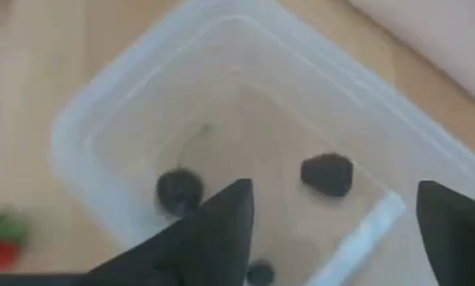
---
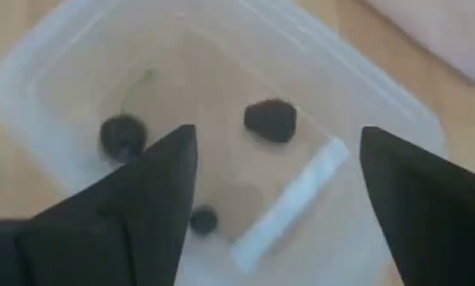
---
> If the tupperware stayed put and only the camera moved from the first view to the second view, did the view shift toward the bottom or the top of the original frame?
The bottom.
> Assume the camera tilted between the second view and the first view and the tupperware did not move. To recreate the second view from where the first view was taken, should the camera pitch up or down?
Down.
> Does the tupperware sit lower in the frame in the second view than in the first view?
No.
